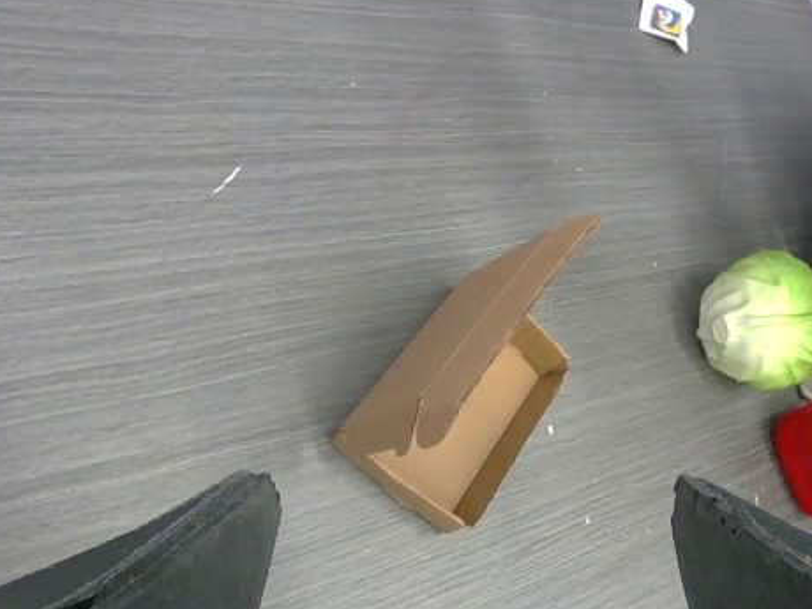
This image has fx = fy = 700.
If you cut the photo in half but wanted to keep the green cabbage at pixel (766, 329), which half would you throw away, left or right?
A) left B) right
A

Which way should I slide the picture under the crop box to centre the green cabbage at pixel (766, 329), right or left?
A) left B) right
A

